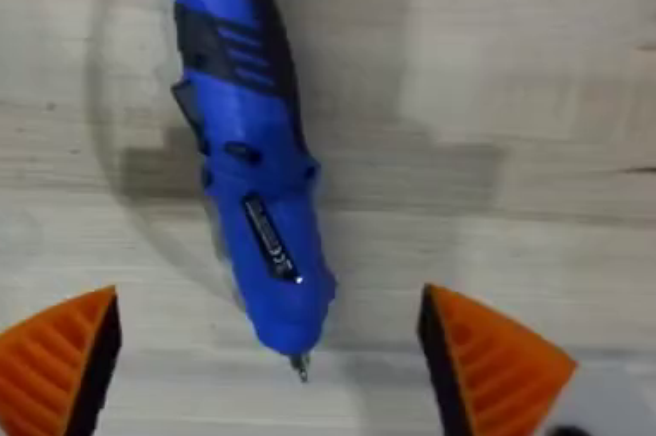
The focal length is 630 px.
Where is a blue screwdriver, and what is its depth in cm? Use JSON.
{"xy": [236, 93], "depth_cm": 27.1}
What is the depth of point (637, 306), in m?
0.370
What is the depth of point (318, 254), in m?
0.309
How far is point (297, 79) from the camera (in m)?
0.306
